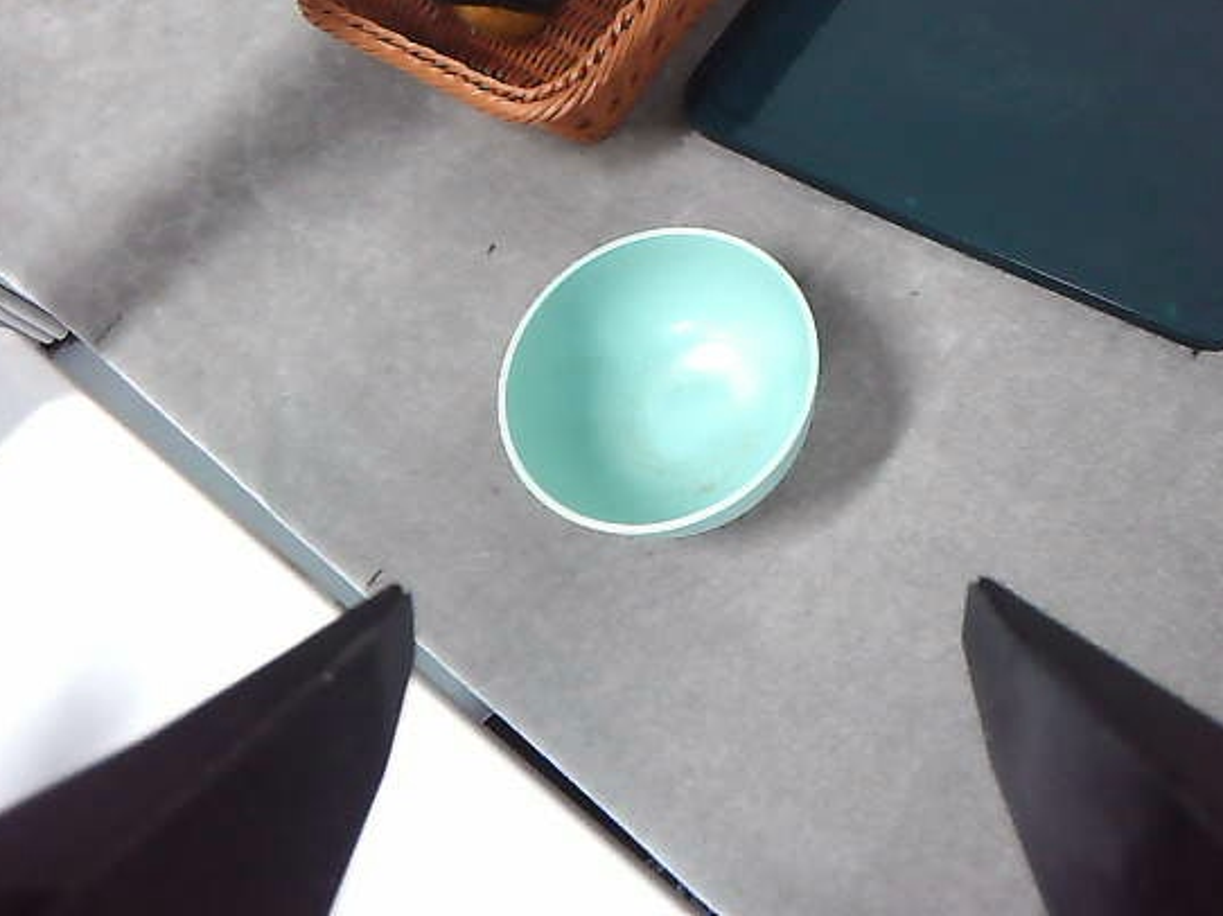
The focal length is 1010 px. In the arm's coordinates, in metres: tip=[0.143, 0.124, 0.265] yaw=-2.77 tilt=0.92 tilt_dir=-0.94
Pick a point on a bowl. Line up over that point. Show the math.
Bowl: at (657, 382)
Going straight down, the gripper lands at: (919, 818)
Error right in the image ≈ -0.088 m
Error up in the image ≈ 0.164 m
Image right, in the arm's axes = (cos(yaw), sin(yaw)) = (cos(-2.77), sin(-2.77)) = (-0.932, -0.363)
Image up, in the arm's axes = (-sin(yaw), cos(yaw)) = (0.363, -0.932)
Move = error right × image right + error up × image up = -0.088 × (-0.932, -0.363) + 0.164 × (0.363, -0.932) = (0.142, -0.121) m
Goal = tip + move = (0.143, 0.124) + (0.142, -0.121) = (0.285, 0.003) m
Distance to move = √(0.142² + (-0.121)²) = 0.187 m
Lined up before moving (within 0.02 m)? 0.187 ≥ 0.02, so no
